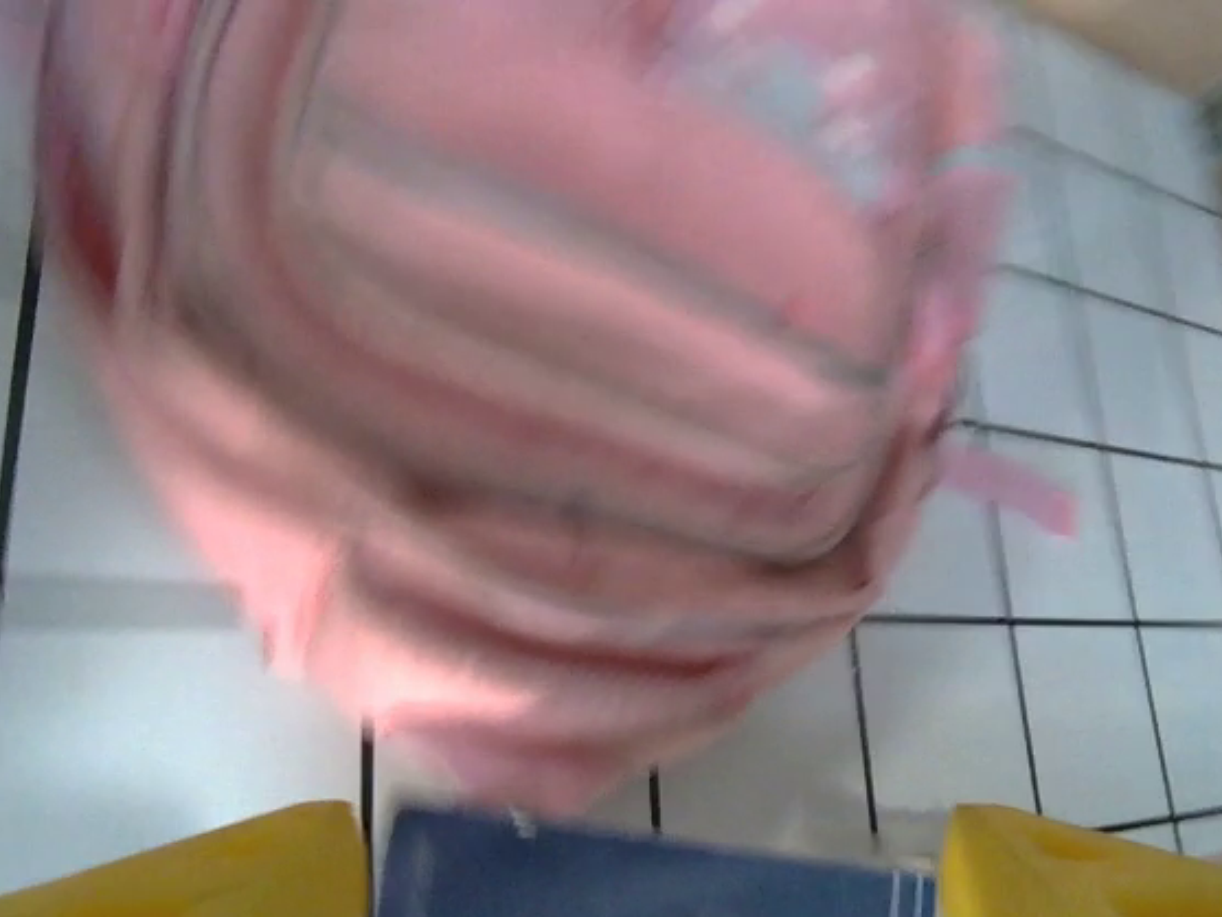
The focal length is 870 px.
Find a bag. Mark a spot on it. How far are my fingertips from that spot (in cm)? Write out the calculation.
Where the fingertips would meet: at (649, 847), depth ≈ 9.4 cm
Bag: at (532, 330), depth ≈ 25.3 cm
Forward = object depth − fingertip depth = 25.3 − 9.4 = 15.9 cm
Right of the fingertips ≈ -3.2 cm
Down from the fingertips ≈ -9.3 cm
Straight-line distance = √(forward² + right² + down²) = √(15.9² + (-3.2)² + (-9.3)²) = 18.7 cm
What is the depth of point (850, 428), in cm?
32.0
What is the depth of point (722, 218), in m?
0.311
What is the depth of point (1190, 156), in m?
0.623
